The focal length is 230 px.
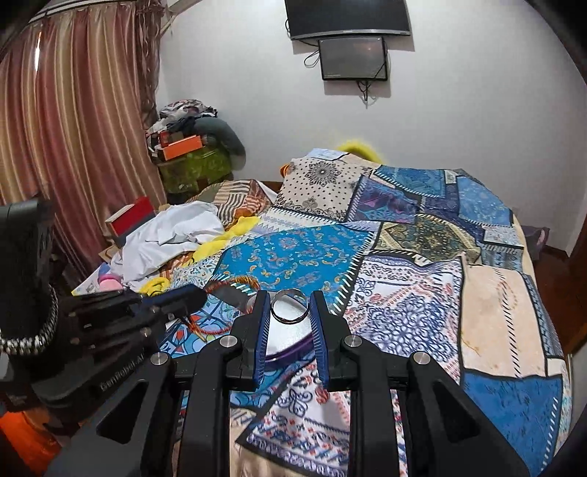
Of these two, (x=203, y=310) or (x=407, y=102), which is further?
(x=407, y=102)

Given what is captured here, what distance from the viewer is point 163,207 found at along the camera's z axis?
99.0 cm

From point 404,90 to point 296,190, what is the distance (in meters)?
1.051

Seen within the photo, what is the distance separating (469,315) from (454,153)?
4.376ft

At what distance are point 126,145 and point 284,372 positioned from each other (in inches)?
75.59

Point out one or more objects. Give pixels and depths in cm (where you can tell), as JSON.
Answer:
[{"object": "bracelet", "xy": [235, 284]}, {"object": "patchwork bedspread", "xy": [404, 312], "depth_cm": 22.2}, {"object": "silver ring", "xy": [289, 312]}]

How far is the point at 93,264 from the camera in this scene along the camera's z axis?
123.7 centimetres

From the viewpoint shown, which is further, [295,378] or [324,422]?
[295,378]

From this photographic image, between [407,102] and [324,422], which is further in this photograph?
[407,102]

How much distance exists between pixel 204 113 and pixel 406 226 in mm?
1626

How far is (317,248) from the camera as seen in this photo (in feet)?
1.309

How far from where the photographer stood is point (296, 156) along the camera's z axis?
1.565 metres

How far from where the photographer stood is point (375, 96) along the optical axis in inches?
42.81

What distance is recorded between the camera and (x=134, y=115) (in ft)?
4.348

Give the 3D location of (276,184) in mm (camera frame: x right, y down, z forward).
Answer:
(-46, -275, 1040)

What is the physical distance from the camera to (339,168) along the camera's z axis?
25.49 inches

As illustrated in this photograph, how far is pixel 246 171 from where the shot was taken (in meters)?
1.826

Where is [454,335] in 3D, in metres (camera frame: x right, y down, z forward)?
(0.191, 0.105, 0.189)
